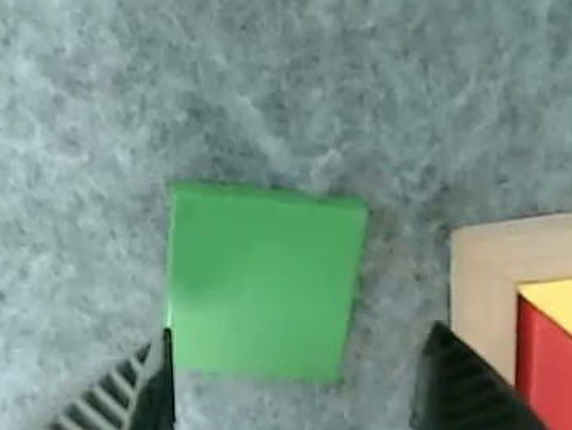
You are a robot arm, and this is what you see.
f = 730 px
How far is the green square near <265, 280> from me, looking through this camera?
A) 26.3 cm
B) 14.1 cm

B

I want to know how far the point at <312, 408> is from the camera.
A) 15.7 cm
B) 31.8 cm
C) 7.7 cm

A

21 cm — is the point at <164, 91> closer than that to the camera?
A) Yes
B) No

A

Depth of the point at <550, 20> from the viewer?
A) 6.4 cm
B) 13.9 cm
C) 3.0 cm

B

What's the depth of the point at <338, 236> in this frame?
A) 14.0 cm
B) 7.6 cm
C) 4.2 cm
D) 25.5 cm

A

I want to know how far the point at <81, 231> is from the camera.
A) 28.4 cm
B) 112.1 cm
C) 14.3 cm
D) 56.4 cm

C

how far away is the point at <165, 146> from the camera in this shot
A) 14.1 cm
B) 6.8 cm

A

